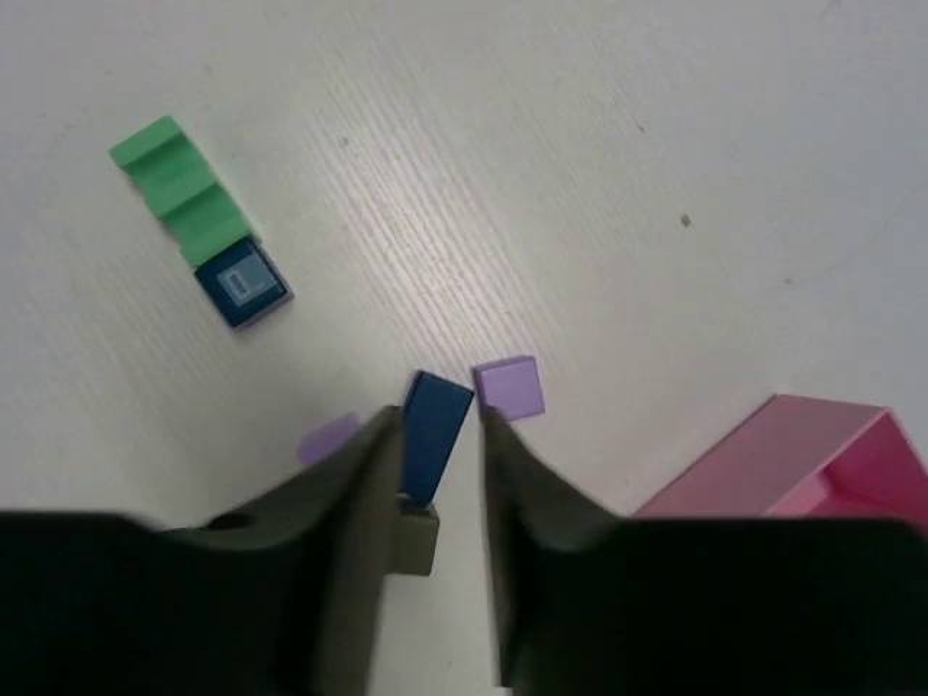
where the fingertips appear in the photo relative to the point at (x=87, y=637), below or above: Above.
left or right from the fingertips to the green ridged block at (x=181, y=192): Left.
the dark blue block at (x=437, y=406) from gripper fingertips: 0.130 m.
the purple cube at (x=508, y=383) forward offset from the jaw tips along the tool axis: 0.088 m.
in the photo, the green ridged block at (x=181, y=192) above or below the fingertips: Above.
